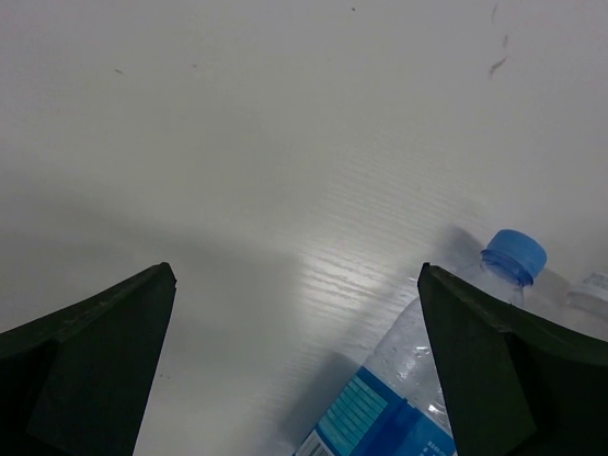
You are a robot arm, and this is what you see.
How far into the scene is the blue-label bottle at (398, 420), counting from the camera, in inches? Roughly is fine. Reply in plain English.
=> From the lens, the blue-label bottle at (398, 420) is about 8 in away.
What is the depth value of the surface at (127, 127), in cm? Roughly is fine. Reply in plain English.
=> Looking through the camera, the surface at (127, 127) is about 25 cm away.
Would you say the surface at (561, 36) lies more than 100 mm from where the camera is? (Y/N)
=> Y
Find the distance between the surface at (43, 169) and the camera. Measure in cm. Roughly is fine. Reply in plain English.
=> Seen from the camera, the surface at (43, 169) lies at a depth of 24 cm.
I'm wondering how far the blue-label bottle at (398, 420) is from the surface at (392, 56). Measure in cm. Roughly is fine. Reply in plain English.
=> Straight-line distance, the surface at (392, 56) to the blue-label bottle at (398, 420): 22 cm.
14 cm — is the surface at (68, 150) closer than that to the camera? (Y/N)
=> N
